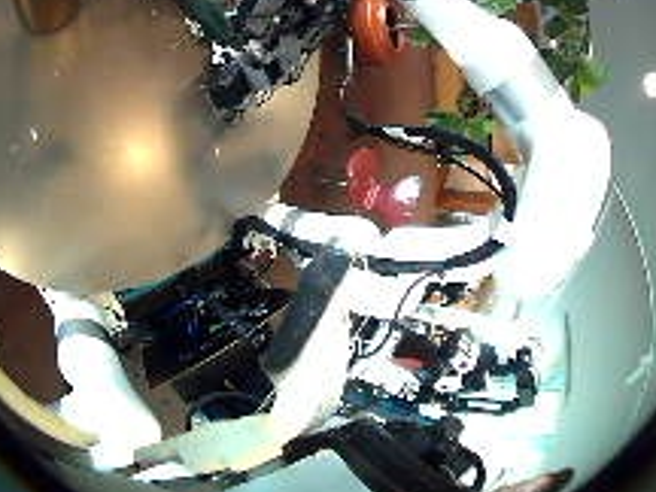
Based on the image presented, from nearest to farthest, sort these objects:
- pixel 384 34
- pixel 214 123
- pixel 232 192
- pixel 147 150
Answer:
pixel 147 150
pixel 214 123
pixel 232 192
pixel 384 34

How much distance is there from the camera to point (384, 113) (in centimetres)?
245.2

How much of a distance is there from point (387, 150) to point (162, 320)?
2.968m

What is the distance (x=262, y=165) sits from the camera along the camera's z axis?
458 millimetres

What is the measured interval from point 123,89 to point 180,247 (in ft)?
0.895

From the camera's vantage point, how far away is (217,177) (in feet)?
1.261

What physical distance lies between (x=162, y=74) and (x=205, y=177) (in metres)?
0.189

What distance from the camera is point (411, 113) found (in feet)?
10.712

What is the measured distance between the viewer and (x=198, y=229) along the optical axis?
391 mm

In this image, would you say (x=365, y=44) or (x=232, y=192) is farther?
(x=365, y=44)

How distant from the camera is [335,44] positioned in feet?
4.673

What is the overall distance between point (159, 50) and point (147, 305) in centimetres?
48.2

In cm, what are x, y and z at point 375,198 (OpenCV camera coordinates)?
(35.5, -33.8, 169.7)

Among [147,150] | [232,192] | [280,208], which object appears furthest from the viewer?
[280,208]

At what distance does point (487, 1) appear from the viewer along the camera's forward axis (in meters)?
0.412

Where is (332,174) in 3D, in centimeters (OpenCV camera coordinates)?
(4.1, -61.6, 196.5)

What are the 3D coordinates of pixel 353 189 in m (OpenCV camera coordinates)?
(0.185, -0.388, 1.605)

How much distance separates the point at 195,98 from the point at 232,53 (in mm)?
101

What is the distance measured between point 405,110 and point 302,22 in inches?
136.08

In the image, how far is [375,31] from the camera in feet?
3.841

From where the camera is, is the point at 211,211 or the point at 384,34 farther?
the point at 384,34

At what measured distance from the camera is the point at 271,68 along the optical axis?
0.280m

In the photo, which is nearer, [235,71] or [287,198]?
[235,71]
